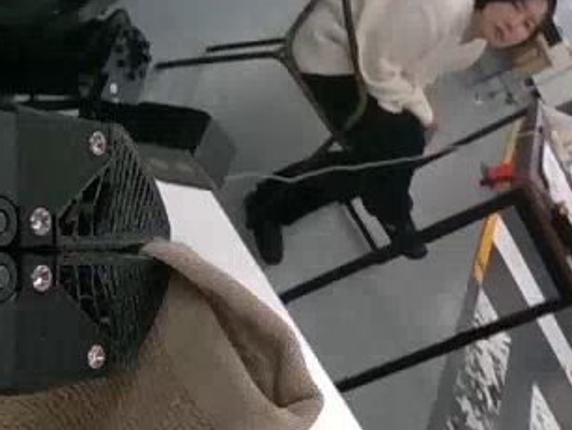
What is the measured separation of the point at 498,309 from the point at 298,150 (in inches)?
84.35

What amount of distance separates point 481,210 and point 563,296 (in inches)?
12.09

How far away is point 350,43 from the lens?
2155 millimetres

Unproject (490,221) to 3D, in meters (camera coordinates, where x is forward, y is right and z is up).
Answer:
(5.347, 1.523, -0.047)

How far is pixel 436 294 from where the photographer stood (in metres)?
3.774

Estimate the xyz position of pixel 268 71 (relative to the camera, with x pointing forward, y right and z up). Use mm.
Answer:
(3213, -65, 606)

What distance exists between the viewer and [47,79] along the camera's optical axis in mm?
560

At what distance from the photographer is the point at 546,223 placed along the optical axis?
68.52 inches

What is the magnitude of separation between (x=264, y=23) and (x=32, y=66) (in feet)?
9.533

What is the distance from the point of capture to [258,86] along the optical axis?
3.063 metres

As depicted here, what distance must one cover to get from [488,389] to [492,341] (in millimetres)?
462

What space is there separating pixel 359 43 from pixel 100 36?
166.6 cm

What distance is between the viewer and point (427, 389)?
3.114 meters

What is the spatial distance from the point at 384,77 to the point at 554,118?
32.48 inches

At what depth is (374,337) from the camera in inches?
117.74

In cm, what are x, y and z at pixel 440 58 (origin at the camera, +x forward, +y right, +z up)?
(217.2, 46.0, 46.7)

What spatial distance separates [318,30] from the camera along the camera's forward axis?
2199mm

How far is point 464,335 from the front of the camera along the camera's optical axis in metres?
1.909
